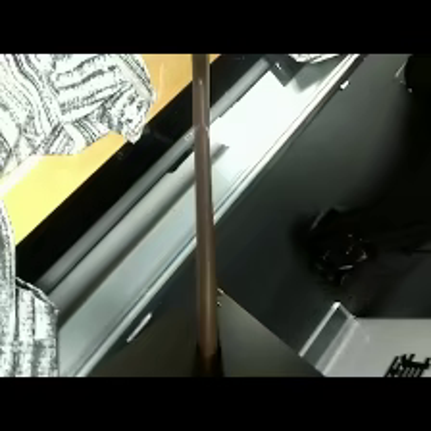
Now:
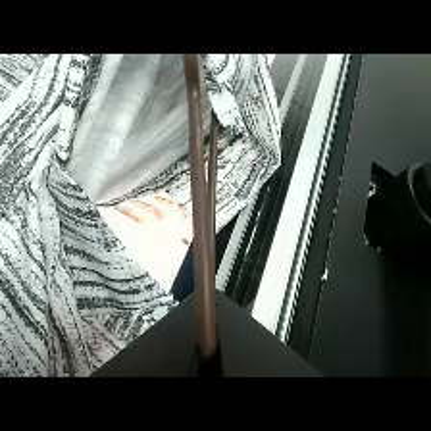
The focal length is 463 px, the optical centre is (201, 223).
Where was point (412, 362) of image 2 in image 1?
[393, 178]
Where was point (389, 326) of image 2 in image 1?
[386, 145]
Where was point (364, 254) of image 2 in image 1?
[391, 84]
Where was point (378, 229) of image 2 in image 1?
[414, 67]
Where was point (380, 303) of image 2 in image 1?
[386, 125]
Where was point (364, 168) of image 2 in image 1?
out of view
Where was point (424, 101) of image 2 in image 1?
out of view
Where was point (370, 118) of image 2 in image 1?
out of view
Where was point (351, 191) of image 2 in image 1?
out of view
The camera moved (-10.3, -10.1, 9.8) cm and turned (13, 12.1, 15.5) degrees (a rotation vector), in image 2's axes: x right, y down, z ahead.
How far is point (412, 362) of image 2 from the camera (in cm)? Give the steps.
Match in image 1: (393, 178)
Lens distortion: small
With the camera's turn undone = (393, 178) rotated by (-13, -12.1, -15.5) degrees = (282, 248)
Disparity in x = 282 - 412 = -130 px
Pixels from centre = 282 - 201 = 81 px
Depth = (focal length * move right - pixels from centre * move ahead) / disparity = (463 * (-10.3) - 81 * 9.8) / (-130) = (-4768.9 - 793.8) / (-130) = -5562.7 / (-130) = 42.8 cm
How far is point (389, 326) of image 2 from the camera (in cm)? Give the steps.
Match in image 1: (386, 145)
Lens distortion: small
With the camera's turn undone = (386, 145) rotated by (-13, -12.1, -15.5) degrees = (267, 221)
Disparity in x = 267 - 389 = -122 px
Pixels from centre = 267 - 201 = 66 px
Depth = (focal length * move right - pixels from centre * move ahead) / disparity = (463 * (-10.3) - 66 * 9.8) / (-122) = (-4768.9 - 646.8) / (-122) = -5415.7 / (-122) = 44.4 cm
